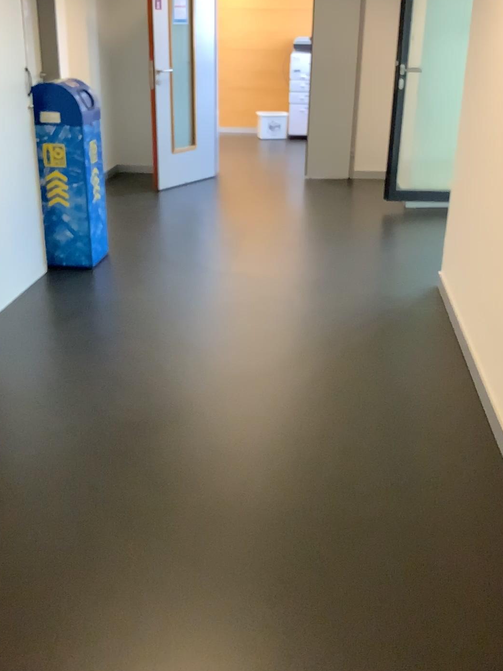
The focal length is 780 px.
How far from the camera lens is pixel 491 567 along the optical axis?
2.17m

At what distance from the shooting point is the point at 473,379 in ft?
10.7

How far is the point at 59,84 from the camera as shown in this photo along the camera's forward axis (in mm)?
4544

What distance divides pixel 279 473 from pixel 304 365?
2.90ft

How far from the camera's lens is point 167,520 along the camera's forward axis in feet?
7.71

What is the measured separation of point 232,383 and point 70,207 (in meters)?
1.89

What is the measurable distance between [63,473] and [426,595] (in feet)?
4.03

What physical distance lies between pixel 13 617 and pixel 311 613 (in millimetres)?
754

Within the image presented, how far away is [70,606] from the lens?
198 cm

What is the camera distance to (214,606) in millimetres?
1999

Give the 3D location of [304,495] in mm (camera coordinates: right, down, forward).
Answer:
(170, 510, 2494)

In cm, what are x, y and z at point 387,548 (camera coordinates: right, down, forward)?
(39, 61, 224)

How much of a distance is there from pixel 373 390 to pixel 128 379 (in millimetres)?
1021

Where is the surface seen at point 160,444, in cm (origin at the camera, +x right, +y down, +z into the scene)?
(-32, 39, 278)

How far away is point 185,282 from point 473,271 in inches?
65.7

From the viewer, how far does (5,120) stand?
4.02 m

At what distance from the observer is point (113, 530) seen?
2291 mm

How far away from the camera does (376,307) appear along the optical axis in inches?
161
